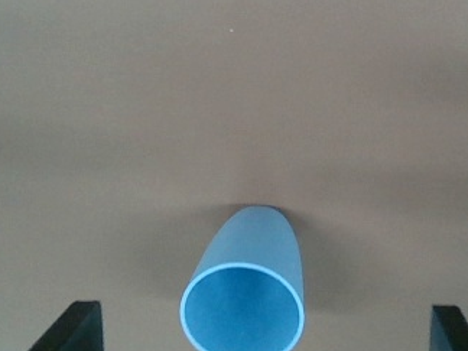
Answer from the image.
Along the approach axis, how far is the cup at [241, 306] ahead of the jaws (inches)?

Something like 9.1 inches.

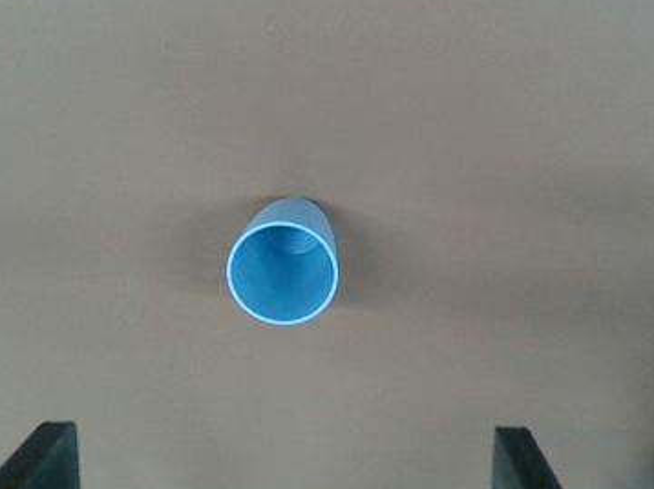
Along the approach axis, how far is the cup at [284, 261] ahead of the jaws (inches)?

Something like 16.3 inches.

